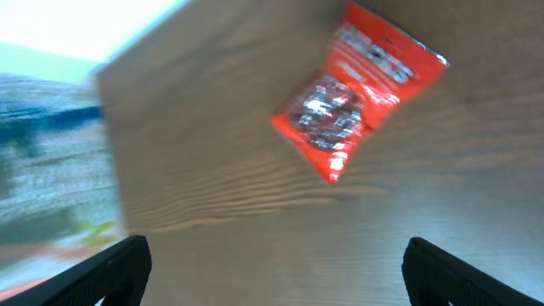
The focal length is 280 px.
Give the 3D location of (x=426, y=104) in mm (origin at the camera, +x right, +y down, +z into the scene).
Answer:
(151, -49, 273)

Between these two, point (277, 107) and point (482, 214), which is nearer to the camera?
point (482, 214)

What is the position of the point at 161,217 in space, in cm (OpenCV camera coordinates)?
(-19.8, 11.2, 48.2)

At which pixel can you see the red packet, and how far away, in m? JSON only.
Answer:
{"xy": [357, 89], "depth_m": 0.278}

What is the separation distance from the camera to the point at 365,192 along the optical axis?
308mm

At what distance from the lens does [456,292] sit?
2.64 inches

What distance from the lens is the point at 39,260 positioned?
52.2cm

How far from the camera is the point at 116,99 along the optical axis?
52.6 centimetres

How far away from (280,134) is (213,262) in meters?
0.23

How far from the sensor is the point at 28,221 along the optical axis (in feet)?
1.70

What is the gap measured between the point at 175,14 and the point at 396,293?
49.3 centimetres

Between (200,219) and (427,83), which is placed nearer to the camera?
(427,83)

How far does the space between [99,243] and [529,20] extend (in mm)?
763

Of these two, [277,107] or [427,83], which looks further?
[277,107]

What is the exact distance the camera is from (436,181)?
274 millimetres

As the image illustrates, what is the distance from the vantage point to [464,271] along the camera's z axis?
0.07 metres

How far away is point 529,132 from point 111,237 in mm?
713

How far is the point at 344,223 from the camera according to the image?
0.32m
